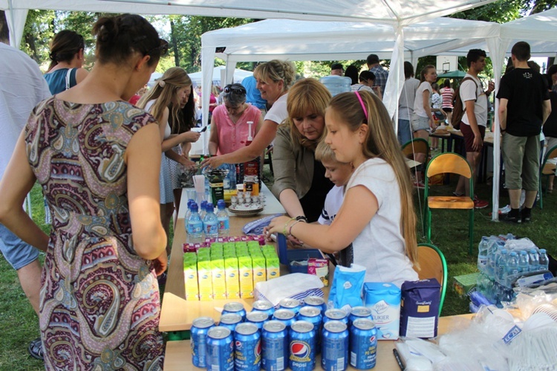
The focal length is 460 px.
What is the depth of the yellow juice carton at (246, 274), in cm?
180.3
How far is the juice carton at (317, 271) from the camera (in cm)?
191.4
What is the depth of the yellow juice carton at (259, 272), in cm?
180.2
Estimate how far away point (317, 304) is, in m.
1.495
